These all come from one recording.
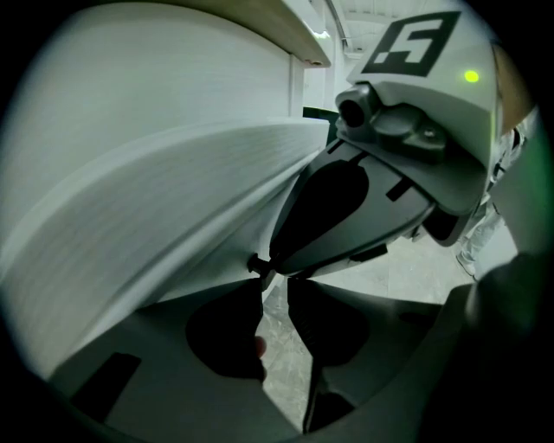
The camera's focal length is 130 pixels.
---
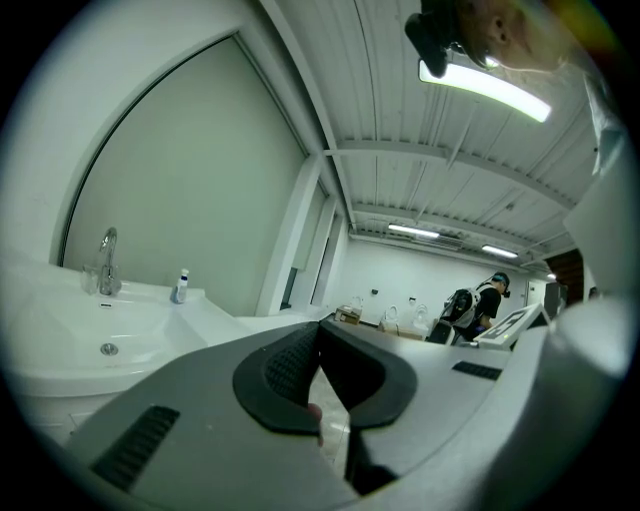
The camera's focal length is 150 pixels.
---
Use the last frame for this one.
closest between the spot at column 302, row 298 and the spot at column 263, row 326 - the spot at column 263, row 326
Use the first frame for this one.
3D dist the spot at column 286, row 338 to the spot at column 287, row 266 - 52.1 centimetres
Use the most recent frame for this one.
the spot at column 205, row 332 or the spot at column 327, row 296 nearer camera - the spot at column 205, row 332
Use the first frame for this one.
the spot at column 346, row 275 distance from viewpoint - 59.1 centimetres
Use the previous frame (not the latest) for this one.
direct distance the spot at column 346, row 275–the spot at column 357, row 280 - 6.5 centimetres
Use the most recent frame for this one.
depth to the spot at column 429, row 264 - 344.8 centimetres
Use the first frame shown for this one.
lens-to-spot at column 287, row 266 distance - 11.0 centimetres
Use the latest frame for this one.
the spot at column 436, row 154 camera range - 119.0 centimetres
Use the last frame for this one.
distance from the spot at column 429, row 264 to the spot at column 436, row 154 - 313.6 centimetres
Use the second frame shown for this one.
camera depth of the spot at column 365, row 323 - 355.7 centimetres
